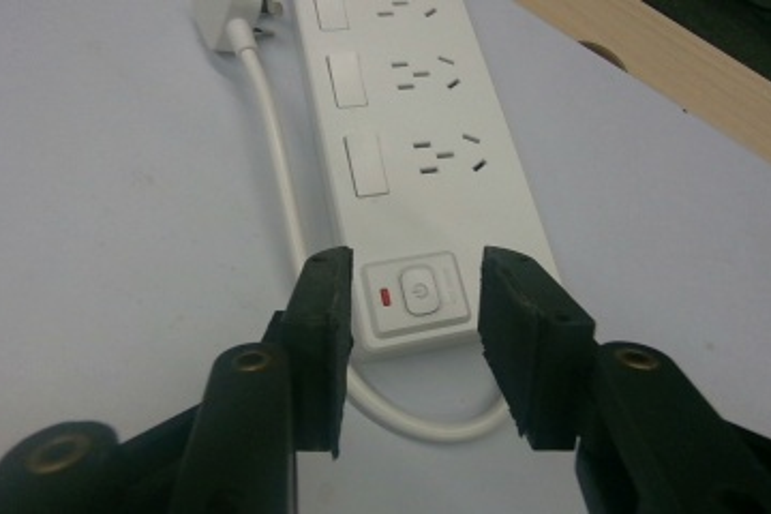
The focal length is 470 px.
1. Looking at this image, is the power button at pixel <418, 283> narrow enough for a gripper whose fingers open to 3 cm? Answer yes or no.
yes
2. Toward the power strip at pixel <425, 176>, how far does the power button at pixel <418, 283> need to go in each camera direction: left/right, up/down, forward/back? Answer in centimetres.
right: 0.4 cm; up: 4.4 cm; forward: 1.8 cm
